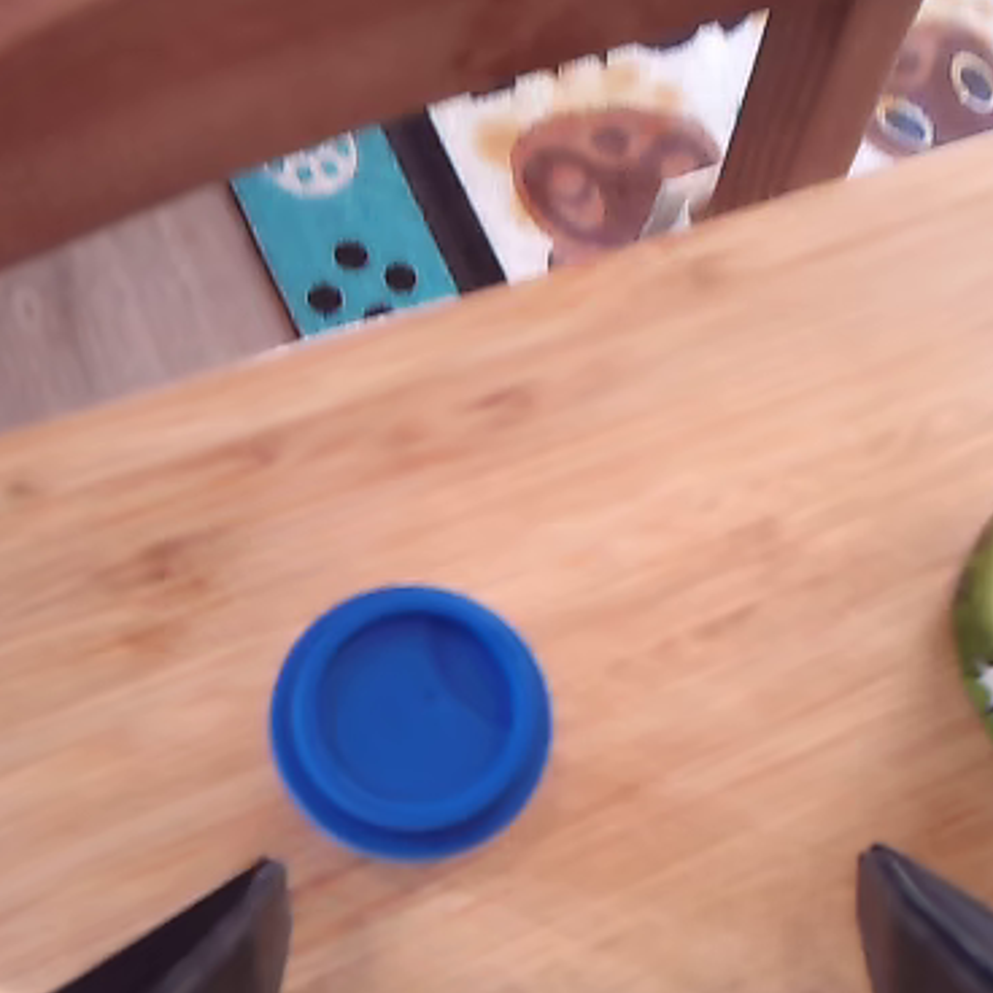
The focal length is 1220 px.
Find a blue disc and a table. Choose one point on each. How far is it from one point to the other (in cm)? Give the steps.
Blue disc: at (411, 719), depth ≈ 16.0 cm
Table: at (727, 505), depth ≈ 22.5 cm
Difference in the image plane ≈ 6.2 cm
Depth difference = 22.5 - 16.0 = 6.5 cm
Distance = √(difference in the image plane² + depth difference²) = √(6.2² + 6.5²) = 9.0 cm
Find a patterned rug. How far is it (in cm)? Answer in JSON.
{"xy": [643, 149], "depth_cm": 113.3}
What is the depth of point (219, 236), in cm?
101.3
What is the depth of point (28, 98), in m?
0.25
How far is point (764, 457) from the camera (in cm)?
23.0
